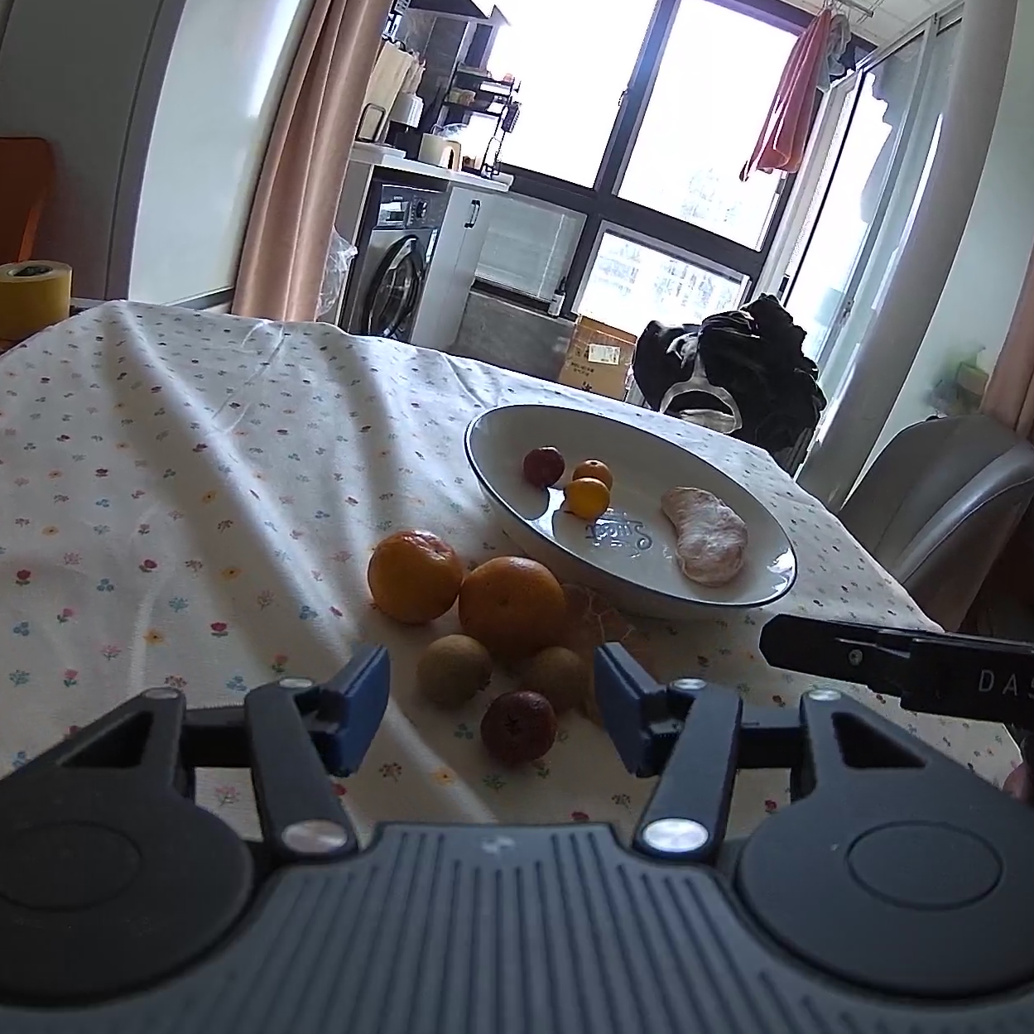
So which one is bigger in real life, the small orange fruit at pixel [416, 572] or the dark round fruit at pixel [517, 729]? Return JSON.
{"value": "small orange fruit"}

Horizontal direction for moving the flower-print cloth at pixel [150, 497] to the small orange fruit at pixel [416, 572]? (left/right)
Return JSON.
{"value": "right"}

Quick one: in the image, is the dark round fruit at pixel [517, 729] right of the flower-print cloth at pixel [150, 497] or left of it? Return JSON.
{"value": "right"}

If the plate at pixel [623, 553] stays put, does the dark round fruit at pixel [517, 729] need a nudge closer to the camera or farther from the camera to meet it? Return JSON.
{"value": "farther"}

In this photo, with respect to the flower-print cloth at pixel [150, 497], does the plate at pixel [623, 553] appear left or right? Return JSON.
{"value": "right"}

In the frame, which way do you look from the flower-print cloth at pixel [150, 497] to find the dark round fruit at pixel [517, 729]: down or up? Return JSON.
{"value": "down"}

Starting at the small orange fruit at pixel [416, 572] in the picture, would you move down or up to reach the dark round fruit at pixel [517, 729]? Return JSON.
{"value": "down"}

